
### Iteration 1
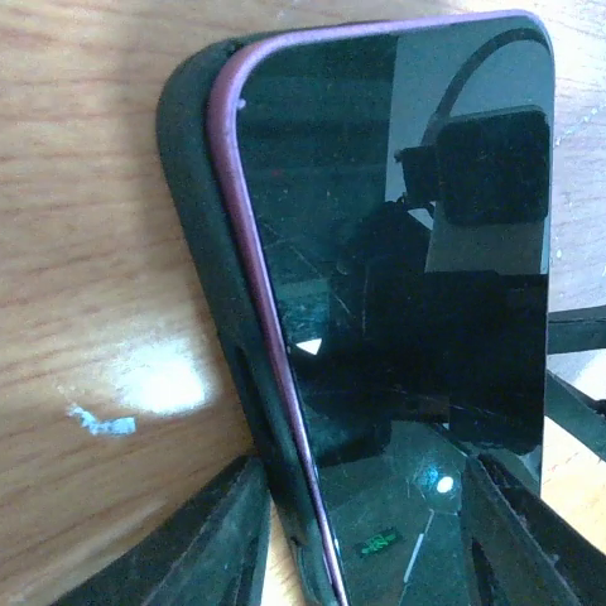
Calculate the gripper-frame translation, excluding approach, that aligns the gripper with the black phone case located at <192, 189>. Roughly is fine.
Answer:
I'd say 1 inch left and 2 inches up.
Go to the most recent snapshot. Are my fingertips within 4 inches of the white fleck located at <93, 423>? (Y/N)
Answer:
Y.

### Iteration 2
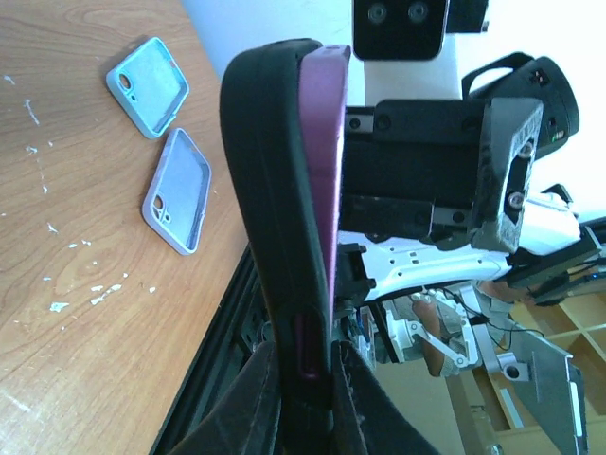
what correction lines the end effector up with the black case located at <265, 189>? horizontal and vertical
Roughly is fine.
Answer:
Move the gripper 0 inches left and 2 inches up.
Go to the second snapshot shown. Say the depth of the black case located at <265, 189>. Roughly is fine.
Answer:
2 inches or so.
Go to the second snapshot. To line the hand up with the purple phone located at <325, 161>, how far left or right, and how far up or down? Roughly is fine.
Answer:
Shift it 0 inches right and 2 inches up.
